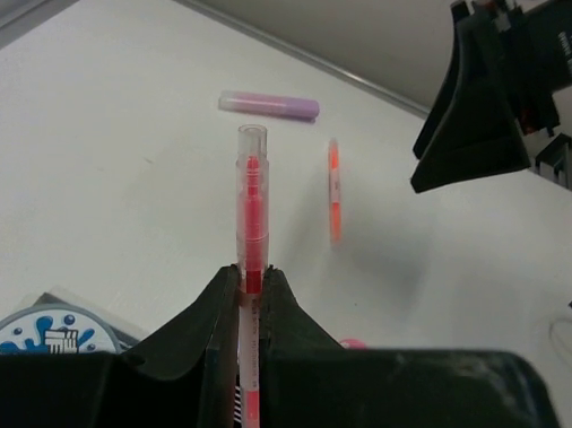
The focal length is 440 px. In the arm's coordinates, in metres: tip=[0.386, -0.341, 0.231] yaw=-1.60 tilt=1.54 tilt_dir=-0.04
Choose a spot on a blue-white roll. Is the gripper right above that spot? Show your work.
Blue-white roll: at (43, 333)
Spot straight below the gripper: (248, 281)
Gap right in the image ≈ -0.082 m
Gap up in the image ≈ 0.007 m, after correcting for the viewing angle (in raw pixels, the point is below the landing spot)
Image right, in the arm's axes = (cos(yaw), sin(yaw)) = (cos(-1.60), sin(-1.60)) = (-0.029, -1.000)
Image up, in the arm's axes = (-sin(yaw), cos(yaw)) = (1.000, -0.029)
Move = gap right × image right + gap up × image up = -0.082 × (-0.029, -1.000) + 0.007 × (1.000, -0.029) = (0.009, 0.082) m
New position = tip + move = (0.386, -0.341) + (0.009, 0.082) = (0.395, -0.259) m
Distance to move = √(0.009² + 0.082²) = 0.082 m
Lined up (within 0.02 m)? 0.082 ≥ 0.02, so no
